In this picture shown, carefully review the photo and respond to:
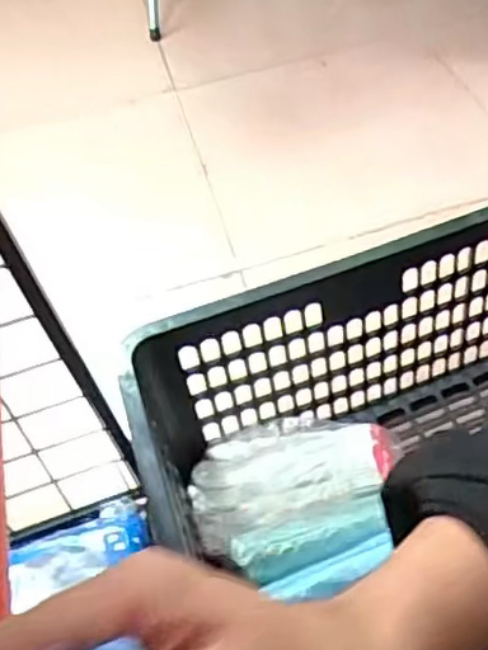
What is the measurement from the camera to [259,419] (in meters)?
0.86

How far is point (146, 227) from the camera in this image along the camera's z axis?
183.5 cm

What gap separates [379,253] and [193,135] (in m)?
0.89

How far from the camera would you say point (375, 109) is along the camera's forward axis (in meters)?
1.54

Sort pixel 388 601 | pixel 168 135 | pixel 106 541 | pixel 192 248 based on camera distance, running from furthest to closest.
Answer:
pixel 192 248 > pixel 168 135 > pixel 106 541 > pixel 388 601

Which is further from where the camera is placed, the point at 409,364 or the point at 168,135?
the point at 168,135

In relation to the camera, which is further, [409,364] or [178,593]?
[409,364]

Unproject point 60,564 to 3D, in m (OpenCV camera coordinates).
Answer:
(-0.149, 0.194, 0.659)

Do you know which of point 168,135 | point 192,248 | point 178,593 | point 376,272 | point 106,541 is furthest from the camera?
point 192,248

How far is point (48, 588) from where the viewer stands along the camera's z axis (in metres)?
0.65

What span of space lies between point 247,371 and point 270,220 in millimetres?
1036

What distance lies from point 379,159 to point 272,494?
40.53 inches

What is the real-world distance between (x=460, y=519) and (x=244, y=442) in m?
0.56

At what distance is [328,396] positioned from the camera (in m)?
0.87

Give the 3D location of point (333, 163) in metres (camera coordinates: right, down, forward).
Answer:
(0.199, -0.360, 1.654)

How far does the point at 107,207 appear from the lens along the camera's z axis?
5.790 ft

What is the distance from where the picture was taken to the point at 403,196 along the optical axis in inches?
68.66

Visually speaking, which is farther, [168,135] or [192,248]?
[192,248]

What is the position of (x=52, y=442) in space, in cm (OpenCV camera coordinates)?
(-15.1, 9.2, 63.2)

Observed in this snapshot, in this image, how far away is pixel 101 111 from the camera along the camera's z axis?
148.8 centimetres

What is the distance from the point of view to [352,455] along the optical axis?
2.633 ft

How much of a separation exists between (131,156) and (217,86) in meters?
0.28

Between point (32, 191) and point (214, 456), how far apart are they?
3.450 ft
